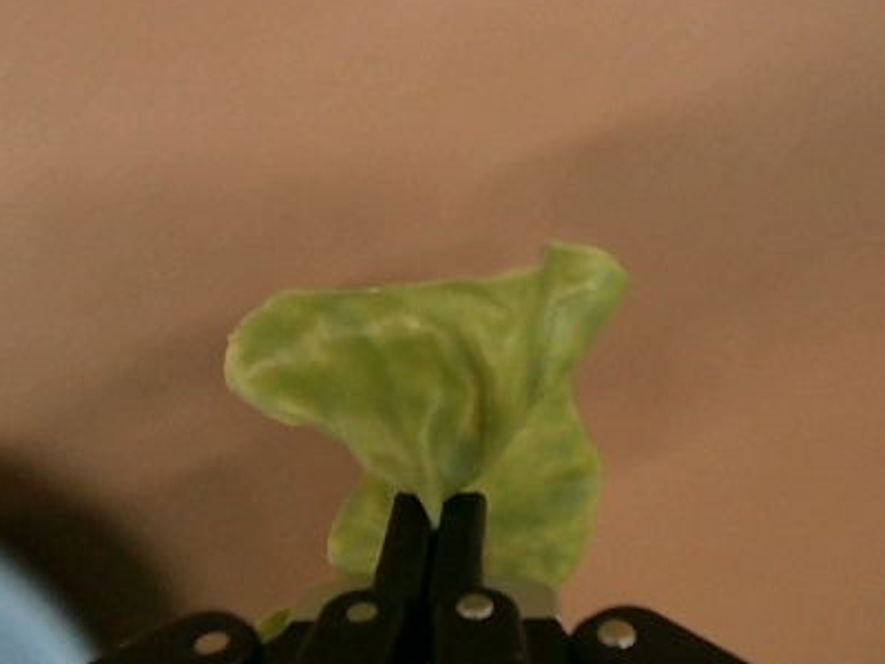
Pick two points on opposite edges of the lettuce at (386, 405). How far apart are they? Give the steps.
Actual size ~ 6.5 cm
Edges: (237, 395), (577, 418)
Apparent size = sqrt((577 - 237)**2 + (418 - 395)**2) = 341 px
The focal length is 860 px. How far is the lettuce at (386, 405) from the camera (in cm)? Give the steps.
Depth = focal length * actual size / apparent size = 860 * 6.5 / 341 = 16.4 cm
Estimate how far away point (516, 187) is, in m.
0.252
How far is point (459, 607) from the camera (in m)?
0.116
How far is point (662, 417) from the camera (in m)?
0.272
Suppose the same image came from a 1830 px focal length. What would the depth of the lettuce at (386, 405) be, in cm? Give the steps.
Depth = focal length * actual size / apparent size = 1830 * 6.5 / 341 = 34.9 cm
